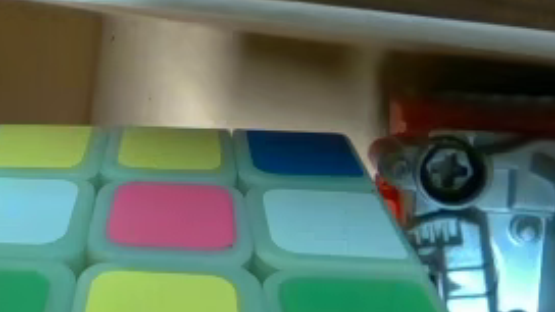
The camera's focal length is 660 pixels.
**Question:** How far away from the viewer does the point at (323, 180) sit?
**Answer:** 91 mm

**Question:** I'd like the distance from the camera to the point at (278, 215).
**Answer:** 82 mm

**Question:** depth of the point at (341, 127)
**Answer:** 187 mm

